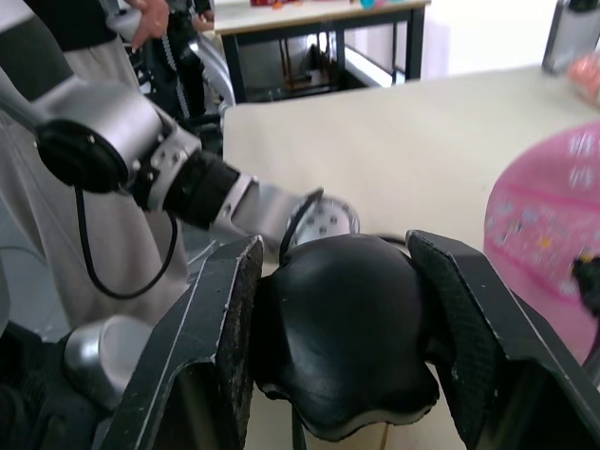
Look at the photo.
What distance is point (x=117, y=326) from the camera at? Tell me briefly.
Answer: About 42.0 centimetres from the camera.
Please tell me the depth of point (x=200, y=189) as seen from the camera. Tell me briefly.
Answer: Looks like 30.0 centimetres.
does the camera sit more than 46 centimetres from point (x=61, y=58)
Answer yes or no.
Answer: No
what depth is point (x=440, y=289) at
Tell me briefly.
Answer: 7.9 centimetres, roughly.
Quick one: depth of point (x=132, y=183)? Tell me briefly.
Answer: It's 28.4 centimetres away.
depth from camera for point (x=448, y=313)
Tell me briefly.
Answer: About 7.5 centimetres from the camera.
